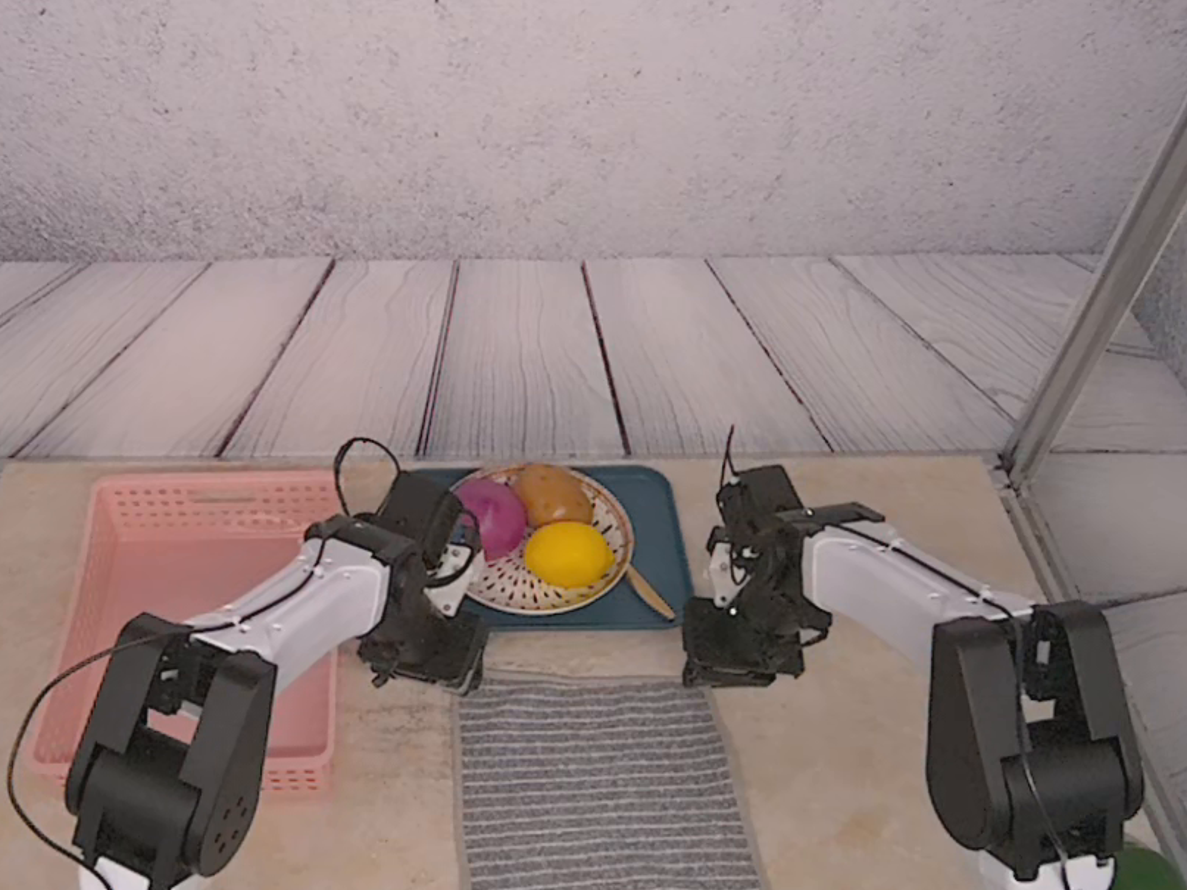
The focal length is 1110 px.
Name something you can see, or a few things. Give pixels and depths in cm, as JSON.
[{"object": "grey striped dishcloth", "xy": [594, 809], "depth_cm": 95.8}, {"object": "yellow lemon", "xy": [562, 553], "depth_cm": 110.0}, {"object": "pink perforated plastic basket", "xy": [186, 542], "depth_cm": 115.3}, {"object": "speckled white plate", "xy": [508, 584], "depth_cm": 111.3}, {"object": "brown potato", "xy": [553, 493], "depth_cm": 113.8}, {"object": "wooden spoon", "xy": [637, 581], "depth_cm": 112.5}]
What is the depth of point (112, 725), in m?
0.616
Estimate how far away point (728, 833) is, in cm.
94.3
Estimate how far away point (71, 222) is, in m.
1.050
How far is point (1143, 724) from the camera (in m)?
1.070
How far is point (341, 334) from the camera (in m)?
1.140
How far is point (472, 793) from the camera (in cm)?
97.3
